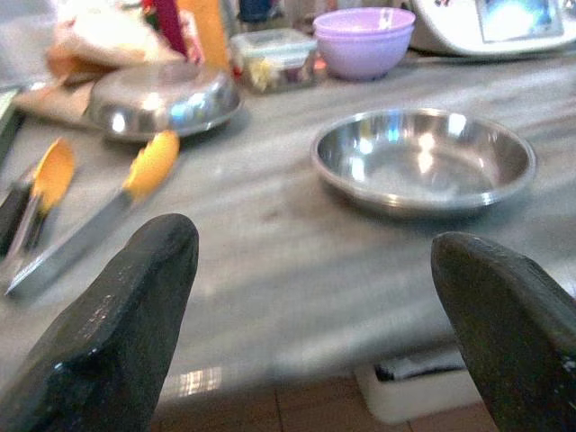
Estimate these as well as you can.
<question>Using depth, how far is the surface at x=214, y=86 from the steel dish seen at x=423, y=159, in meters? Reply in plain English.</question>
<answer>Measured point to point, the surface at x=214, y=86 and the steel dish seen at x=423, y=159 are 0.23 meters apart.</answer>
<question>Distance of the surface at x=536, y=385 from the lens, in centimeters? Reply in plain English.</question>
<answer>The depth of the surface at x=536, y=385 is 6 centimeters.</answer>
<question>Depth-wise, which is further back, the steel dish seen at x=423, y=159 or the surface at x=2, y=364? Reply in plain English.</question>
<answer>Of the pair the steel dish seen at x=423, y=159 and the surface at x=2, y=364, the one farther out is the steel dish seen at x=423, y=159.</answer>
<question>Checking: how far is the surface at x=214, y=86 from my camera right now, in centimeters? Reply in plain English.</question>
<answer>The surface at x=214, y=86 appears at a camera distance of 39 centimeters.</answer>
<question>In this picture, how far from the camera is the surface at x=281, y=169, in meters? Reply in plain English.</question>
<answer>The distance from the camera to the surface at x=281, y=169 is 0.31 meters.</answer>
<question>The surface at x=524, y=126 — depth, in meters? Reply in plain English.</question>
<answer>The depth of the surface at x=524, y=126 is 0.35 meters.</answer>
